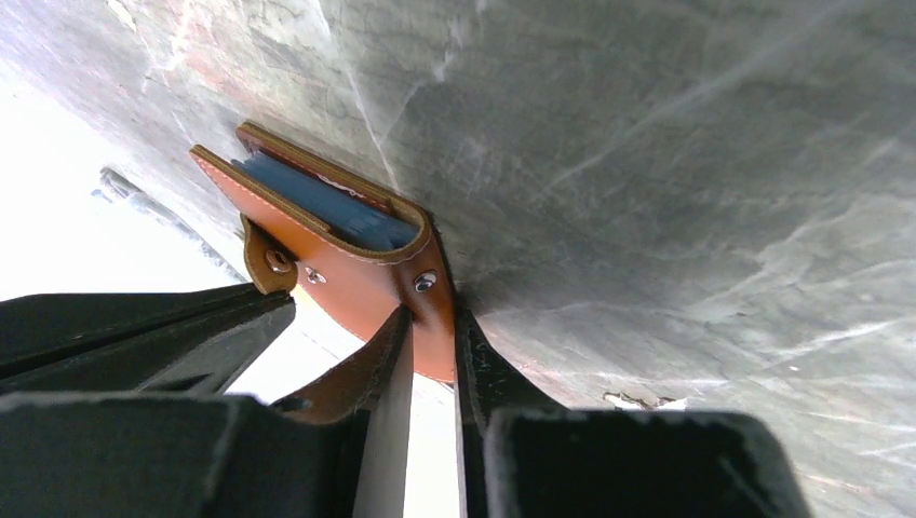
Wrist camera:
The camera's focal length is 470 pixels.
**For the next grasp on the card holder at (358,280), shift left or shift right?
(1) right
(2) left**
2

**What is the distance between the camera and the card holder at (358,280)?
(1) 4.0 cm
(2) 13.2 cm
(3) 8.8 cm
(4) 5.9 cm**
2

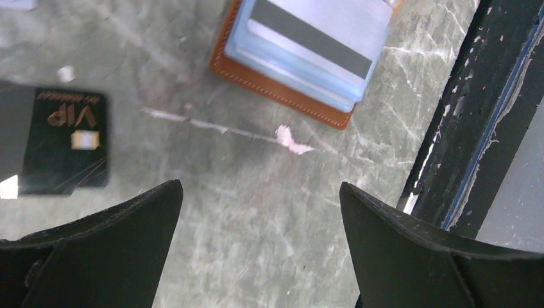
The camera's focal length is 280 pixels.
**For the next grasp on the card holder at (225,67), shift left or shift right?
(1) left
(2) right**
1

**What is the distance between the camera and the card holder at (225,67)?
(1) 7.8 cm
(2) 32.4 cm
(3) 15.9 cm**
3

